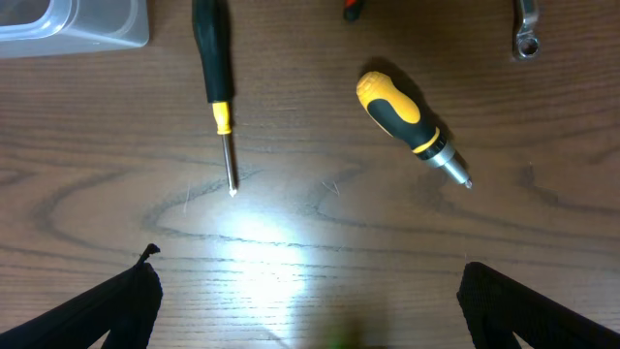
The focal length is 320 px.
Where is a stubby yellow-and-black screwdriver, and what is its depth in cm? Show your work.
Position in the image: (390, 107)
Endpoints: (407, 142), (429, 119)
Size in the image = sqrt((429 - 407)^2 + (142 - 119)^2) = 32 px
Physical size ≈ 2.2 cm
Distance = focal length * physical size / size in the image = 320 * 2.2 / 32 = 22.0 cm
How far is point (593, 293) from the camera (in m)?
0.264
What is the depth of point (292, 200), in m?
0.260
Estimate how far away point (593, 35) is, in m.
0.224
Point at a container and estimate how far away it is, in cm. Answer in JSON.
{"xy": [48, 27], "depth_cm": 14.7}
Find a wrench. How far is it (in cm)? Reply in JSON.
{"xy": [526, 47], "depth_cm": 22.4}
